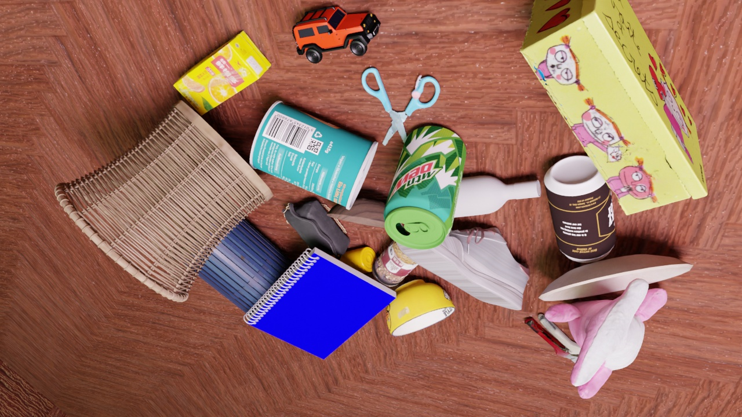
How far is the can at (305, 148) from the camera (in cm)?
72.3
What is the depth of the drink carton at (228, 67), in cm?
71.6
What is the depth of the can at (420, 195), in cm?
66.1
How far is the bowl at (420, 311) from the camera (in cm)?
90.5
